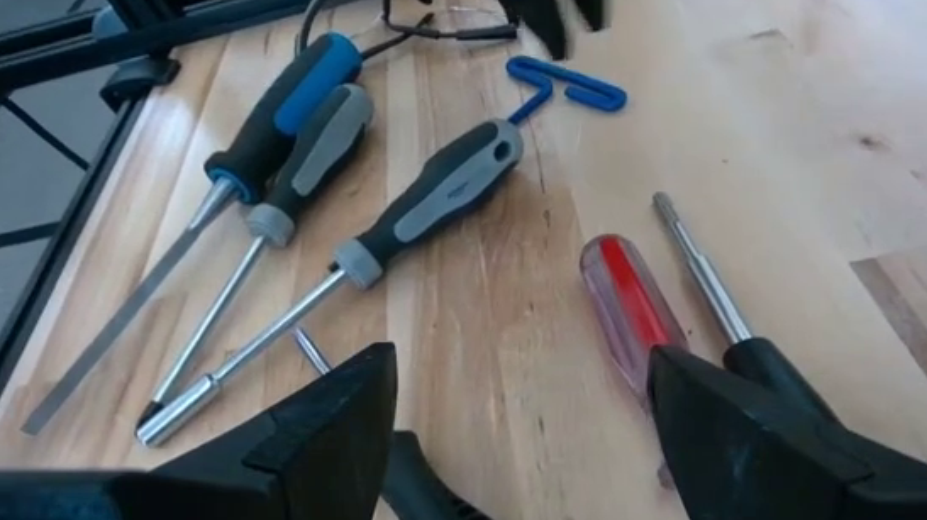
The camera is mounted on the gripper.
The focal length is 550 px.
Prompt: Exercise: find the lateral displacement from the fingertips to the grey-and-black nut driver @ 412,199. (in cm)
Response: left: 3.7 cm

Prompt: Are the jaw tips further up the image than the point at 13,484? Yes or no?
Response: yes

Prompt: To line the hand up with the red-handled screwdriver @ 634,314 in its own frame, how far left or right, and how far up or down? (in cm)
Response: right: 4.3 cm, then down: 2.2 cm

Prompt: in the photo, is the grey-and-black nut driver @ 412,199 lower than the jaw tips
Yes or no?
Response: no

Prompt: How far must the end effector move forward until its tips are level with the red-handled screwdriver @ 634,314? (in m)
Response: 0.070 m

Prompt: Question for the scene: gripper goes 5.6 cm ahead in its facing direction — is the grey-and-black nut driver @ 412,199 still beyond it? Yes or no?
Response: yes

